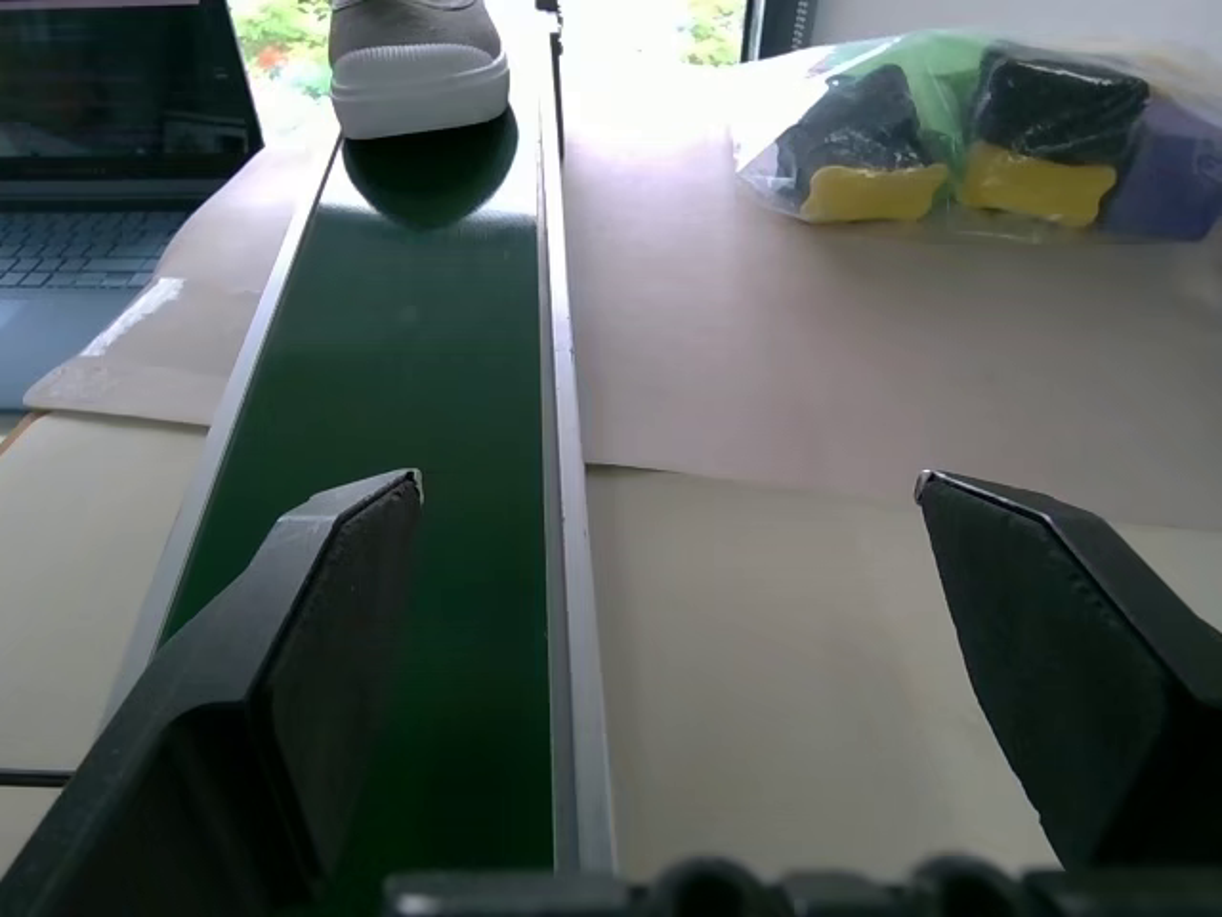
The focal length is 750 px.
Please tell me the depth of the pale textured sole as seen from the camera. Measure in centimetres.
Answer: 27.8 centimetres
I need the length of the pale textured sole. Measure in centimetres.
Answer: 6.6 centimetres
